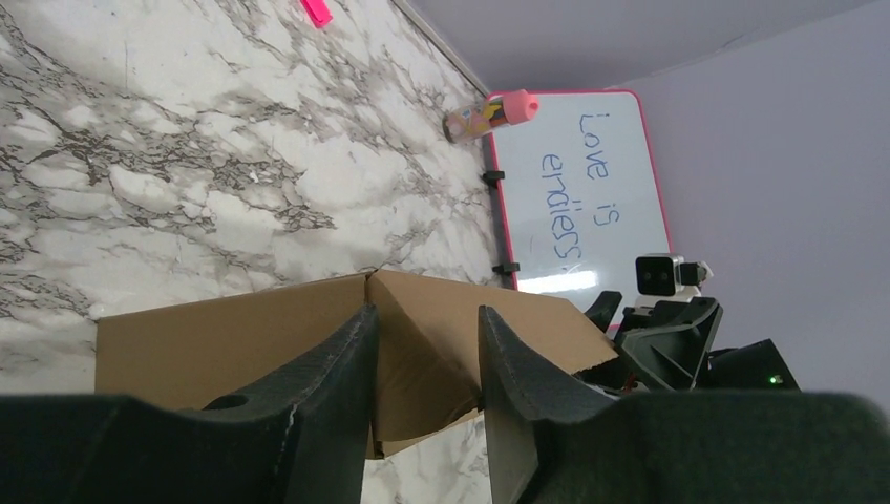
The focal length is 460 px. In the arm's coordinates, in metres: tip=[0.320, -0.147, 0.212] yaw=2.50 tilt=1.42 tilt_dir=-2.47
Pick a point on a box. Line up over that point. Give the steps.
Box: pixel (181, 354)
Spot straight below the gripper: (420, 316)
Offset right in the picture ≈ -0.013 m
Offset up in the picture ≈ -0.003 m
Picture right, in the arm's axes = (cos(yaw), sin(yaw)) = (cos(2.50), sin(2.50)) = (-0.801, 0.598)
Picture up, in the arm's axes = (-sin(yaw), cos(yaw)) = (-0.598, -0.801)
Move = offset right * picture right + offset up * picture up = -0.013 * (-0.801, 0.598) + (-0.003) * (-0.598, -0.801) = (0.012, -0.005) m
New position = tip + move = (0.320, -0.147) + (0.012, -0.005) = (0.332, -0.152) m
Distance to move = sqrt(0.012^2 + (-0.005)^2) = 0.013 m
Lined up before moving (within 0.02 m)? 0.013 < 0.02, so yes
